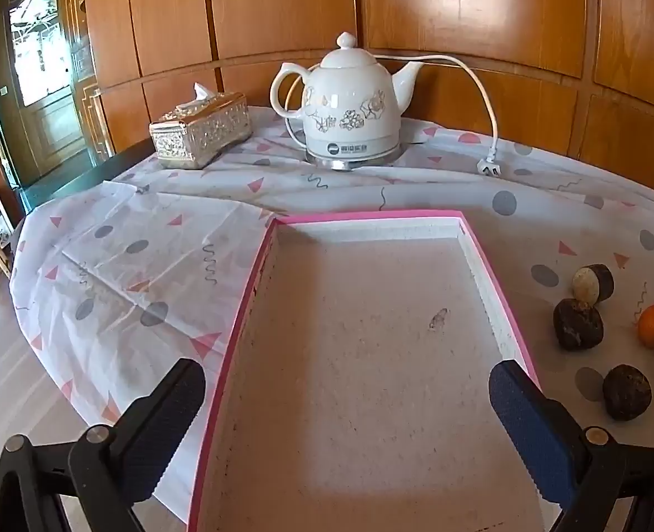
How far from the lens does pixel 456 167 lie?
45.3 cm

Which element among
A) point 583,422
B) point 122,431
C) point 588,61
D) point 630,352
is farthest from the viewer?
point 588,61

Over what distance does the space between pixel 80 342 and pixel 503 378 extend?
1.127ft

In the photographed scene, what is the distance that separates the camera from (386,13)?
0.45 m

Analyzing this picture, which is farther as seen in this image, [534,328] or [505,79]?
[505,79]

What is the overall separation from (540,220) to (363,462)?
326mm

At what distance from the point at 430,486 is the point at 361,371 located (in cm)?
8.9

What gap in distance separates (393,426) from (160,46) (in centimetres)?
101.4

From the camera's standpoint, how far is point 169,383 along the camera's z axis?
0.09m

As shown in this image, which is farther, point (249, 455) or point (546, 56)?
point (546, 56)

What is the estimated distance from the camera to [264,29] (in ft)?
1.86

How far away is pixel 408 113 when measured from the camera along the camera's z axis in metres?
0.54

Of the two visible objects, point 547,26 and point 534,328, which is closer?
point 534,328

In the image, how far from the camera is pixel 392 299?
267 millimetres

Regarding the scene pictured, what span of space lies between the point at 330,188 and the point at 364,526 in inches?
14.06

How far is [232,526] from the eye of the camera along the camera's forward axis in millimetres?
141

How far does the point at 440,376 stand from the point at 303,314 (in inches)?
4.46

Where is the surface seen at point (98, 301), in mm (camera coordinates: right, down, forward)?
(-240, 37, 298)

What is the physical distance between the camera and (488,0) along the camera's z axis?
35.1cm

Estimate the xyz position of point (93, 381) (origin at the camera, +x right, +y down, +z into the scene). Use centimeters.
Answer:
(-20.7, 10.1, 23.6)

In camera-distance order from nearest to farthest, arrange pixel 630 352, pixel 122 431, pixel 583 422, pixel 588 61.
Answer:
1. pixel 122 431
2. pixel 583 422
3. pixel 630 352
4. pixel 588 61

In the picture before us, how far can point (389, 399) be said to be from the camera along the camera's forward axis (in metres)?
0.20

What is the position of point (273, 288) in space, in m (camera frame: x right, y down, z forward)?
(-0.045, 0.019, 0.289)
